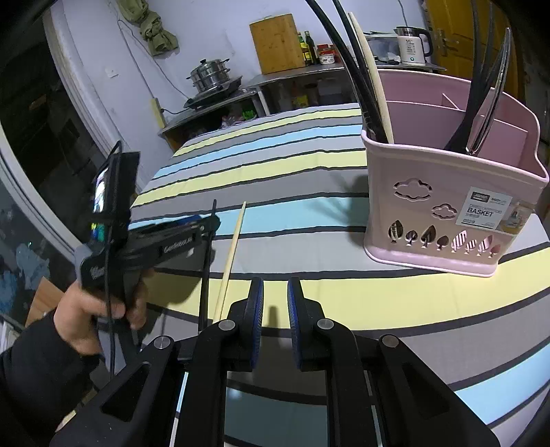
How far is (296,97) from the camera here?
1235mm

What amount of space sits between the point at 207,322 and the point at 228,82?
1342 millimetres

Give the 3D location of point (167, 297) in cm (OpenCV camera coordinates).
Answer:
(-12.4, 7.8, 21.7)

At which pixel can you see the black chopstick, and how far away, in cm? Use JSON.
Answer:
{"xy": [206, 275], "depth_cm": 22.1}

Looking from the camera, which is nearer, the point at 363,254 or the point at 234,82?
the point at 363,254

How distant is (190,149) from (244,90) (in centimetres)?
73.7

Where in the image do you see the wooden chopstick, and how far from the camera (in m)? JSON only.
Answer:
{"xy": [232, 254], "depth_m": 0.228}

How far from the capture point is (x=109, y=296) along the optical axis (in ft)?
0.409

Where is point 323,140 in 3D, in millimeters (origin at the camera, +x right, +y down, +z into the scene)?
(84, -151, 328)

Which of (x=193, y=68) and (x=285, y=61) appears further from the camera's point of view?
(x=193, y=68)

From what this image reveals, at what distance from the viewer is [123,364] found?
0.145m

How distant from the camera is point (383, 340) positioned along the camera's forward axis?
2.54 inches

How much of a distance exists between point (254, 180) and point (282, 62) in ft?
4.371

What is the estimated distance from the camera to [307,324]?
8.0cm

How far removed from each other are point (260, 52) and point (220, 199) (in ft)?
4.678

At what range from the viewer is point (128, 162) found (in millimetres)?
140

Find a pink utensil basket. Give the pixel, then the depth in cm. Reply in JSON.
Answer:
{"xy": [447, 192], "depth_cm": 9.3}

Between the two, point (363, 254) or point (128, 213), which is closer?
point (128, 213)

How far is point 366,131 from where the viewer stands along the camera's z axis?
4.32 inches

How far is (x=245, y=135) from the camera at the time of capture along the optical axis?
45.5 cm
